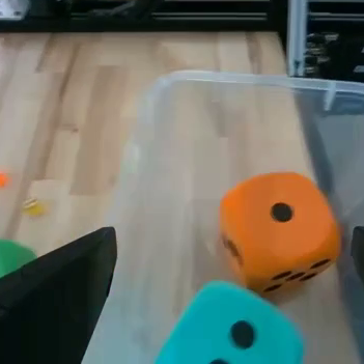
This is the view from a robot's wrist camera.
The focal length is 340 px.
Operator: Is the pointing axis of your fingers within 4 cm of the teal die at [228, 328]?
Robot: Nope.
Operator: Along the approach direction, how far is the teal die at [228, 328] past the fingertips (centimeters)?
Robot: 7.1 cm.
